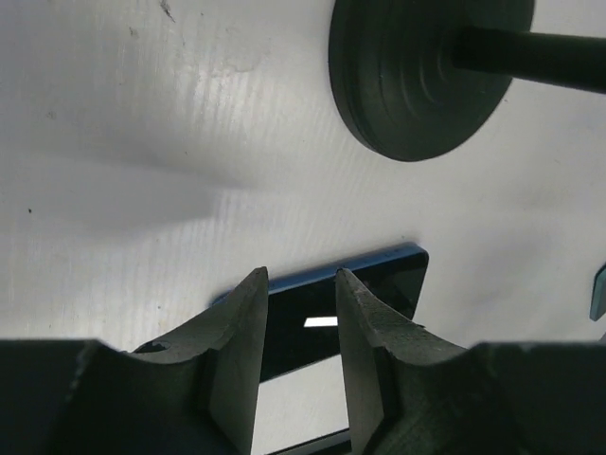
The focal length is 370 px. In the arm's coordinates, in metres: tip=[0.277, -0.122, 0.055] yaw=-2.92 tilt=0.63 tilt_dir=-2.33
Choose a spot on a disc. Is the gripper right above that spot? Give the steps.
Disc: at (411, 106)
Going straight down, the gripper lands at: (256, 230)
Offset right in the picture ≈ 0.076 m
Offset up in the picture ≈ 0.052 m
Picture right, in the arm's axes = (cos(yaw), sin(yaw)) = (cos(-2.92), sin(-2.92)) = (-0.976, -0.220)
Picture up, in the arm's axes = (-sin(yaw), cos(yaw)) = (0.220, -0.976)
Move = offset right * picture right + offset up * picture up = 0.076 * (-0.976, -0.220) + 0.052 * (0.220, -0.976) = (-0.063, -0.067) m
Goal = tip + move = (0.277, -0.122) + (-0.063, -0.067) = (0.214, -0.189) m
Length of the move = sqrt((-0.063)^2 + (-0.067)^2) = 0.092 m
Lined up (within 0.02 m)? 0.092 >= 0.02, so no
